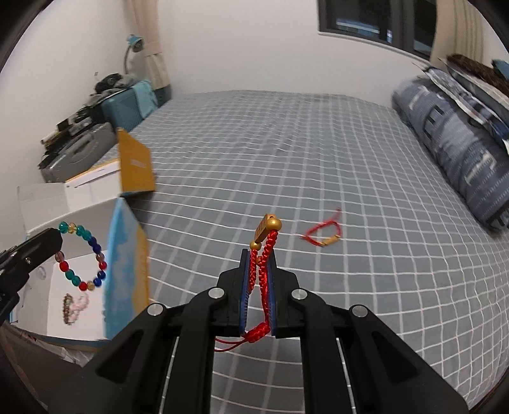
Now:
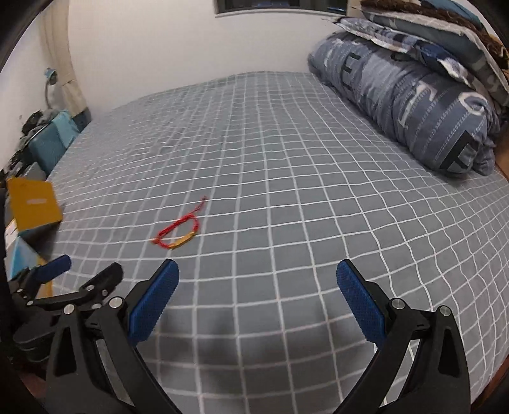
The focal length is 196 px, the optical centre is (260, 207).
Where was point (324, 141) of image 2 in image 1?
[411, 181]
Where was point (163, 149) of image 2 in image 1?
[278, 151]
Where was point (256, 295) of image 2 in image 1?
[386, 287]
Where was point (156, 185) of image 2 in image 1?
[285, 185]
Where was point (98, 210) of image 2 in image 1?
[215, 192]
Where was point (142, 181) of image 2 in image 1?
[266, 176]
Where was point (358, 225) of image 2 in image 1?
[437, 252]
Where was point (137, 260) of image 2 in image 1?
[286, 251]
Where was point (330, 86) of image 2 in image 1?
[410, 127]
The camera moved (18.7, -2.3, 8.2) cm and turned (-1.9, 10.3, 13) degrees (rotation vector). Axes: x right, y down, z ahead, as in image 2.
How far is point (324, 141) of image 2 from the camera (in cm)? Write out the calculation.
Match in image 1: (411, 181)
Lens distortion: too large to triangulate
Depth by eye ≈ 45.8 cm
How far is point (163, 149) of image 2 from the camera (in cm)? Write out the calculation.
Match in image 1: (278, 151)
Lens distortion: too large to triangulate
Depth by eye ≈ 50.3 cm
